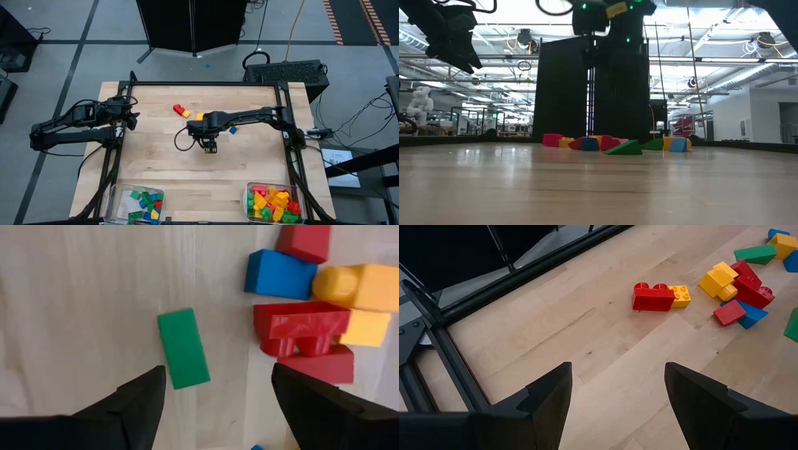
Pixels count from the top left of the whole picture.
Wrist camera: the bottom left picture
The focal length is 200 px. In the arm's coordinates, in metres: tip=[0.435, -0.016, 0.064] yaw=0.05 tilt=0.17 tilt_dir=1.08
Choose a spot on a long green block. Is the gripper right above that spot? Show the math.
Long green block: at (183, 348)
Spot straight below the gripper: (205, 343)
Gap right in the image ≈ -0.019 m
Gap up in the image ≈ 0.002 m
Image right, in the arm's axes = (cos(yaw), sin(yaw)) = (cos(0.05), sin(0.05)) = (0.999, 0.050)
Image up, in the arm's axes = (-sin(yaw), cos(yaw)) = (-0.050, 0.999)
Move = gap right * image right + gap up * image up = -0.019 * (0.999, 0.050) + 0.002 * (-0.050, 0.999) = (-0.019, 0.001) m
Goal = tip + move = (0.435, -0.016) + (-0.019, 0.001) = (0.416, -0.015) m
Length of the move = sqrt((-0.019)^2 + 0.001^2) = 0.019 m
Lined up (within 0.02 m)? 0.019 < 0.02, so yes
